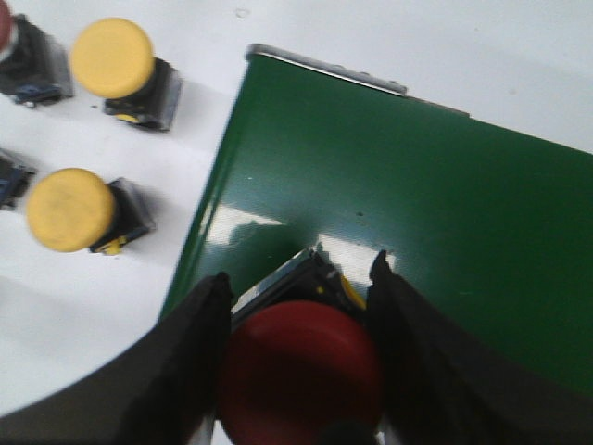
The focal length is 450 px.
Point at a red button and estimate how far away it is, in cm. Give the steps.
Pixel: (301, 370)
Edge pixels: (220, 373), (381, 373)
Apparent size = 381 - 220 = 161 px
Physical size ≈ 3.6 cm
Distance = focal length · physical size / apparent size = 450 · 3.6 / 161 = 10.1 cm
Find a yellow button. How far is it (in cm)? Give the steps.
Pixel: (112, 57)
Edge pixels: (85, 29), (142, 86)
Apparent size = √((142 - 85)² + (86 - 29)²) = 81 px
Physical size ≈ 3.7 cm
Distance = focal length · physical size / apparent size = 450 · 3.7 / 81 = 20.6 cm
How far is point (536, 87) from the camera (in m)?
0.293
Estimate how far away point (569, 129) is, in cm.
29.1
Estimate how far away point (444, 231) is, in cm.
21.4
